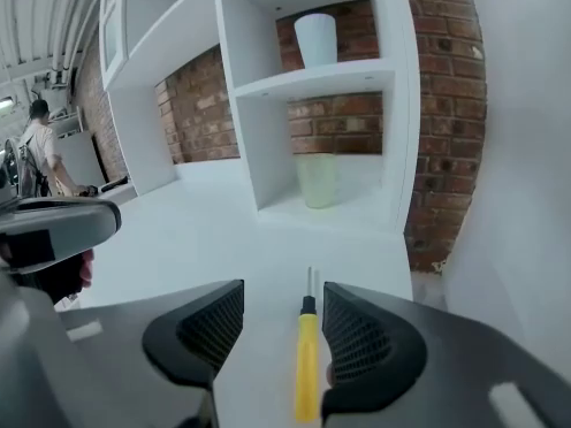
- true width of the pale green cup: 7.4 centimetres
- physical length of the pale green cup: 10.7 centimetres
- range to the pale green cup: 32.3 centimetres
